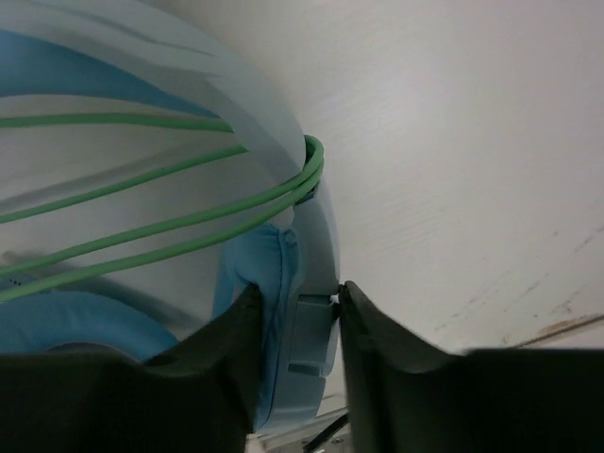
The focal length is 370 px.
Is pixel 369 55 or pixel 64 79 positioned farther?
pixel 369 55

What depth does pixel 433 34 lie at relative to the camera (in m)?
0.148

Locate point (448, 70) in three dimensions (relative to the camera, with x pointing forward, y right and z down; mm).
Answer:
(158, 61, -68)

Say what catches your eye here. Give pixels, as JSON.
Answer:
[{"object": "pale green cable", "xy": [161, 227]}]

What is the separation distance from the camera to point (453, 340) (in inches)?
11.16

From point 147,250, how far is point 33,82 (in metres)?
0.091

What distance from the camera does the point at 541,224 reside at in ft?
0.727

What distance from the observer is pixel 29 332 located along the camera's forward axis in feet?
0.584

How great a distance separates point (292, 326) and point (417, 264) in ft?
0.394

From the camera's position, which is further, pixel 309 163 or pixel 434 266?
pixel 434 266

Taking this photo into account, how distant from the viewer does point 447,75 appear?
0.159m

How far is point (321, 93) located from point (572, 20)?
0.355 ft

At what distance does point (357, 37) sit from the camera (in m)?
0.144

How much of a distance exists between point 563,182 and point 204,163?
0.193 meters

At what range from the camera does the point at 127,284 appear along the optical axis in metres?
0.200

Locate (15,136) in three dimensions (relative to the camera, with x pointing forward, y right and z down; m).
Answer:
(0.149, -0.118, -0.038)

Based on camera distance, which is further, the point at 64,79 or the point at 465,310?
the point at 465,310

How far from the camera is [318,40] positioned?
0.470 ft
